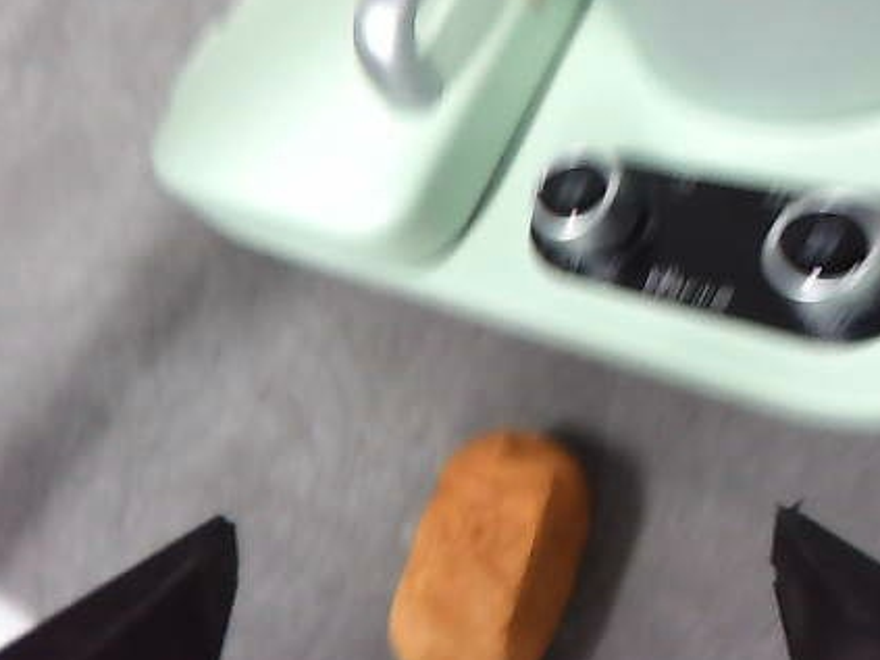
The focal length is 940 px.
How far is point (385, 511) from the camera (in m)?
0.386
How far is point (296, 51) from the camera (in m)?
0.398
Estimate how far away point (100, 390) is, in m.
0.502
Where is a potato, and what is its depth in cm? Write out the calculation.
Pixel: (502, 531)
Opposite edges: (415, 541), (568, 595)
Span in pixels = sqrt((568 - 415)^2 + (595 - 541)^2) = 162 px
Real span ≈ 5.6 cm
Distance from the camera = focal length * real span / span in pixels = 940 * 5.6 / 162 = 32.5 cm
